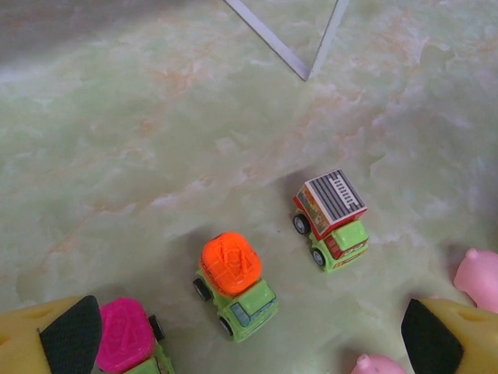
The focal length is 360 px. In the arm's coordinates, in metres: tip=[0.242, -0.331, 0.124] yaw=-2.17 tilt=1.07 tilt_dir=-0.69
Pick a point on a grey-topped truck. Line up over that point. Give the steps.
Grey-topped truck: pixel (333, 214)
Going straight down, the gripper lands at: (219, 344)
Gap right in the picture ~ 0.054 m
Gap up in the picture ~ 0.062 m
Picture right, in the arm's axes = (cos(yaw), sin(yaw)) = (cos(-2.17), sin(-2.17)) = (-0.564, -0.826)
Picture up, in the arm's axes = (-sin(yaw), cos(yaw)) = (0.826, -0.564)
Move = gap right * picture right + gap up * picture up = 0.054 * (-0.564, -0.826) + 0.062 * (0.826, -0.564) = (0.021, -0.080) m
New position = tip + move = (0.242, -0.331) + (0.021, -0.080) = (0.263, -0.411) m
Length of the move = sqrt(0.021**2 + (-0.080)**2) = 0.083 m
Already lined up (within 0.02 m)? 0.083 >= 0.02, so no
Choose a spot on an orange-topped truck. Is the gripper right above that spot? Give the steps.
Orange-topped truck: pixel (236, 283)
Going straight down, the gripper lands at: (219, 344)
Gap right in the picture ~ 0.004 m
Gap up in the picture ~ 0.023 m
Picture right, in the arm's axes = (cos(yaw), sin(yaw)) = (cos(-2.17), sin(-2.17)) = (-0.564, -0.826)
Picture up, in the arm's axes = (-sin(yaw), cos(yaw)) = (0.826, -0.564)
Move = gap right * picture right + gap up * picture up = 0.004 * (-0.564, -0.826) + 0.023 * (0.826, -0.564) = (0.017, -0.016) m
New position = tip + move = (0.242, -0.331) + (0.017, -0.016) = (0.259, -0.347) m
Length of the move = sqrt(0.017**2 + (-0.016)**2) = 0.023 m
Lined up (within 0.02 m)? 0.023 >= 0.02, so no
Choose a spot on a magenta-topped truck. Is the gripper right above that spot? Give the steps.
Magenta-topped truck: pixel (132, 350)
Going straight down, the gripper lands at: (219, 344)
Gap right in the picture ~ -0.040 m
Gap up in the picture ~ -0.008 m
Picture right, in the arm's axes = (cos(yaw), sin(yaw)) = (cos(-2.17), sin(-2.17)) = (-0.564, -0.826)
Picture up, in the arm's axes = (-sin(yaw), cos(yaw)) = (0.826, -0.564)
Move = gap right * picture right + gap up * picture up = -0.040 * (-0.564, -0.826) + (-0.008) * (0.826, -0.564) = (0.016, 0.038) m
New position = tip + move = (0.242, -0.331) + (0.016, 0.038) = (0.258, -0.293) m
Length of the move = sqrt(0.016**2 + 0.038**2) = 0.041 m
Lined up (within 0.02 m)? 0.041 >= 0.02, so no
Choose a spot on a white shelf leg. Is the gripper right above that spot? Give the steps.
White shelf leg: pixel (328, 39)
Going straight down, the gripper lands at: (219, 344)
Gap right in the picture ~ 0.063 m
Gap up in the picture ~ 0.199 m
Picture right, in the arm's axes = (cos(yaw), sin(yaw)) = (cos(-2.17), sin(-2.17)) = (-0.564, -0.826)
Picture up, in the arm's axes = (-sin(yaw), cos(yaw)) = (0.826, -0.564)
Move = gap right * picture right + gap up * picture up = 0.063 * (-0.564, -0.826) + 0.199 * (0.826, -0.564) = (0.129, -0.164) m
New position = tip + move = (0.242, -0.331) + (0.129, -0.164) = (0.371, -0.495) m
Length of the move = sqrt(0.129**2 + (-0.164)**2) = 0.209 m
Lined up (within 0.02 m)? 0.209 >= 0.02, so no
